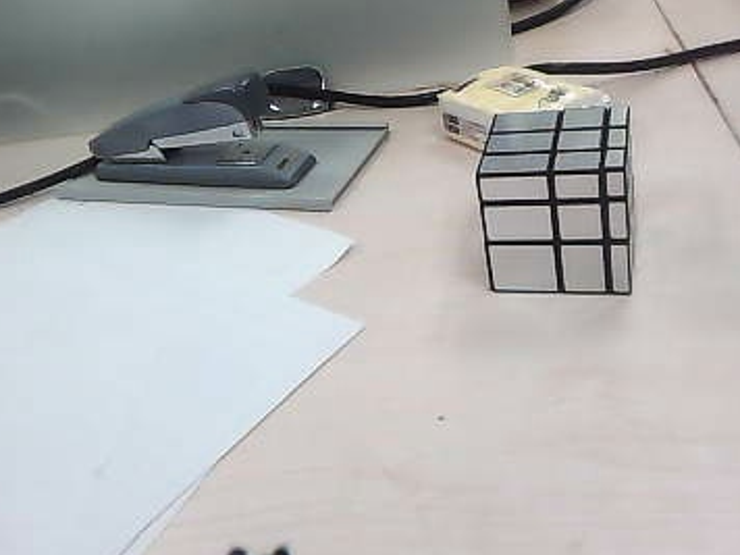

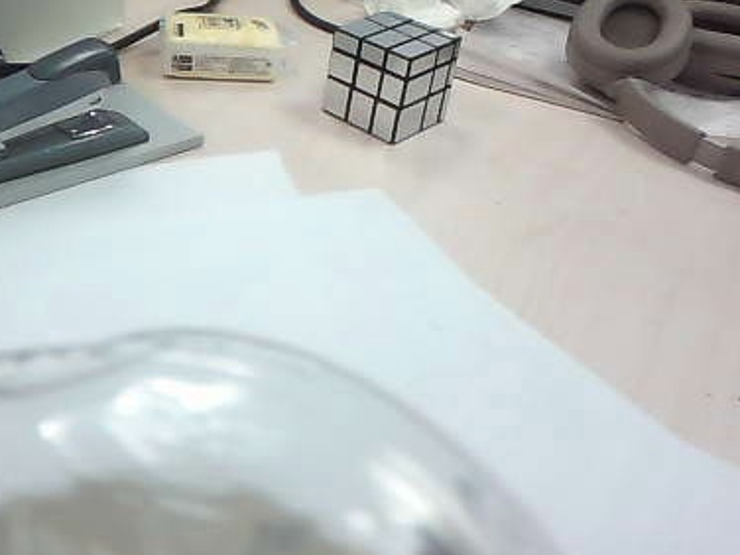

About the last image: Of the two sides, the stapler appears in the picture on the left.
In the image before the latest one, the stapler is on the left.
